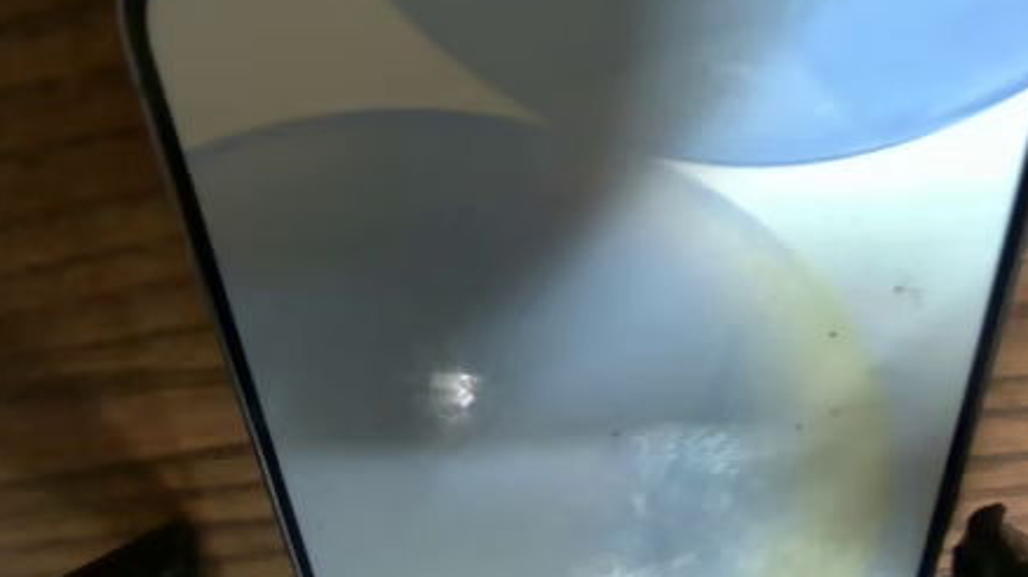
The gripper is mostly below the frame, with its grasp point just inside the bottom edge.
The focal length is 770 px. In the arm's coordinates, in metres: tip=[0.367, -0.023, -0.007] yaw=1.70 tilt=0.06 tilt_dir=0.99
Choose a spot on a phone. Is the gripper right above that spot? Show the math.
Phone: pixel (606, 132)
Going straight down, the gripper lands at: (545, 550)
Gap right in the image ~ 0.005 m
Gap up in the image ~ 0.055 m
Image right, in the arm's axes = (cos(yaw), sin(yaw)) = (cos(1.70), sin(1.70)) = (-0.129, 0.992)
Image up, in the arm's axes = (-sin(yaw), cos(yaw)) = (-0.992, -0.129)
Move = gap right * image right + gap up * image up = 0.005 * (-0.129, 0.992) + 0.055 * (-0.992, -0.129) = (-0.055, -0.002) m
Target = tip + move = (0.367, -0.023) + (-0.055, -0.002) = (0.312, -0.025) m
Length of the move = sqrt((-0.055)**2 + (-0.002)**2) = 0.055 m
Lined up (within 0.02 m)? 0.055 >= 0.02, so no
